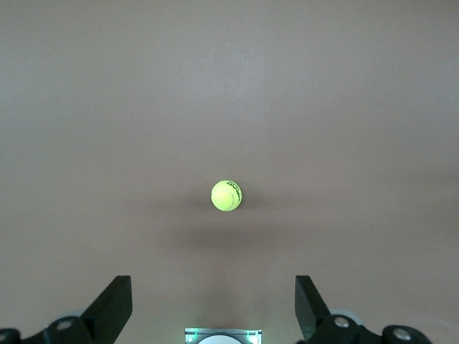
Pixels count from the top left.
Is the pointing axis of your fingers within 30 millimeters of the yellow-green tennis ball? yes
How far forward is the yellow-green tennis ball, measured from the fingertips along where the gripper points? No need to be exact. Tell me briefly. Approx. 417 millimeters.
